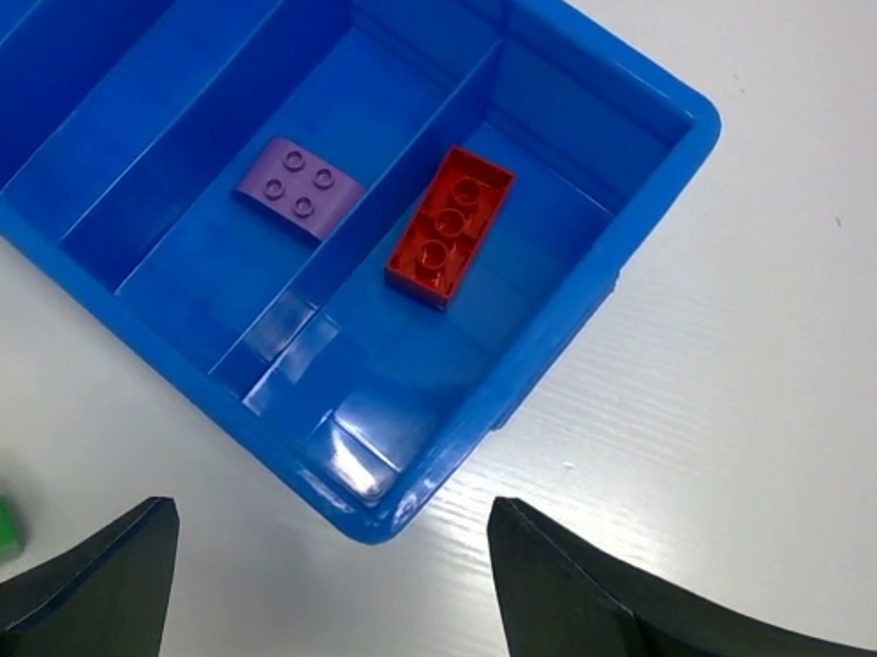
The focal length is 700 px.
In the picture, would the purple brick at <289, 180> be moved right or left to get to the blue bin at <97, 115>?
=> Left
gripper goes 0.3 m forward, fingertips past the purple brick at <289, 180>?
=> Yes
